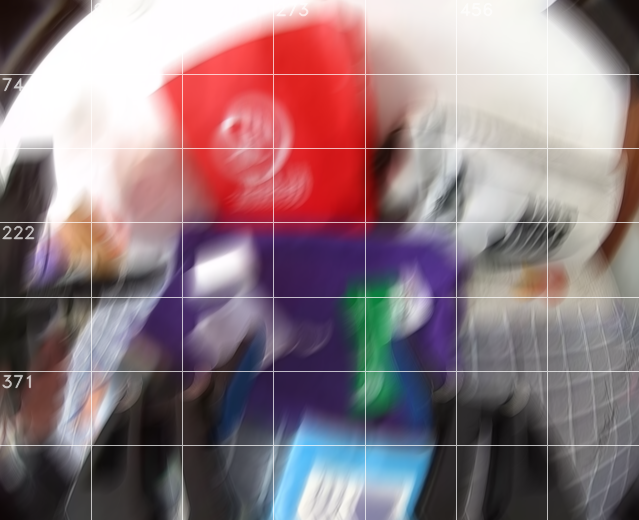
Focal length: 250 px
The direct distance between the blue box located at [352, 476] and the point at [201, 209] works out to 15.1 inches.
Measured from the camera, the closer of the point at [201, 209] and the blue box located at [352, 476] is the blue box located at [352, 476].
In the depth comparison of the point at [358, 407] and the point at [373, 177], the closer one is the point at [358, 407].
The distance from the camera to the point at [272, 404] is 6.7 inches.
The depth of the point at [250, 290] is 11.1 inches.
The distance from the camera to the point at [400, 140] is 10.1 inches.
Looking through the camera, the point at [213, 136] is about 9.1 inches away.
